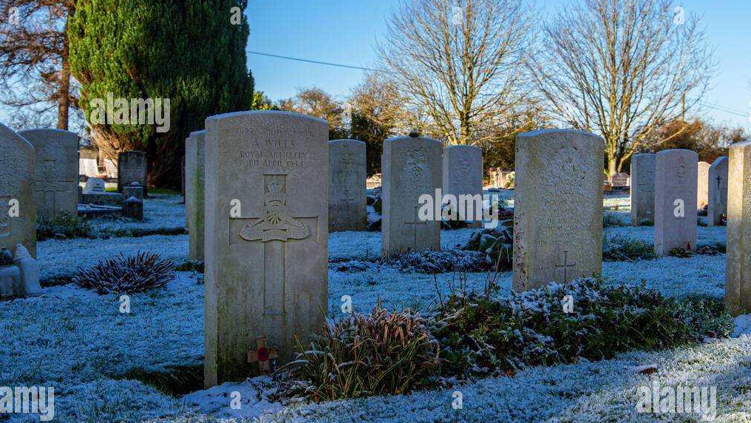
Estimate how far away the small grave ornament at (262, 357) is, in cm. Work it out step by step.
Edge pixels: (249, 351), (270, 371)
Real size: about 20.0 cm
Apparent size = sqrt((270 - 249)^2 + (371 - 351)^2) = 29 px
Focal length: about 660 px
Depth = focal length * real size / apparent size = 660 * 20.0 / 29 = 455.2 cm
